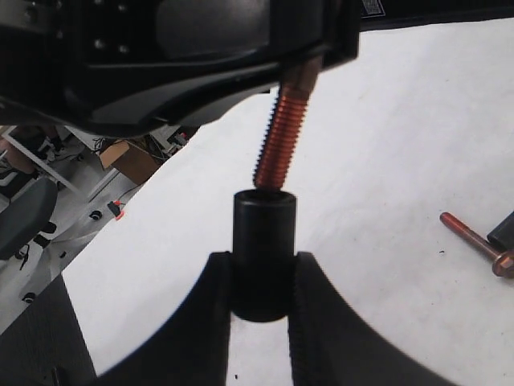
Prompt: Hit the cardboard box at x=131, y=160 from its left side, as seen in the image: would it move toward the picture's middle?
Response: yes

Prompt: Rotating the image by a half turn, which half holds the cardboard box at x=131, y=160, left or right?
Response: right

